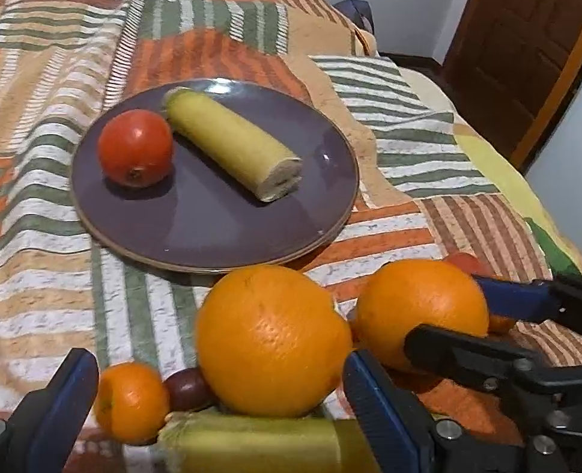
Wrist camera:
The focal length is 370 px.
Operator: Along the viewing direction, how far away is the spot at pixel (497, 83)?
(A) 168.1 cm
(B) 327.8 cm
(C) 639.3 cm
(D) 86.2 cm
Robot: A
Operator: Along the viewing direction, how far away is the spot at pixel (383, 48)?
(A) 182.5 cm
(B) 272.2 cm
Robot: A
Operator: Along the viewing direction, how far away is the spot at pixel (71, 261)?
(A) 17.6 cm
(B) 37.4 cm
Robot: A
Operator: Along the viewing direction, how far away is the spot at pixel (26, 64)?
(A) 29.3 cm
(B) 12.6 cm
(C) 44.7 cm
(D) 19.2 cm
Robot: A
Operator: Along the viewing direction, how far away is the spot at pixel (139, 470)?
(A) 12.0 cm
(B) 6.3 cm
Robot: A
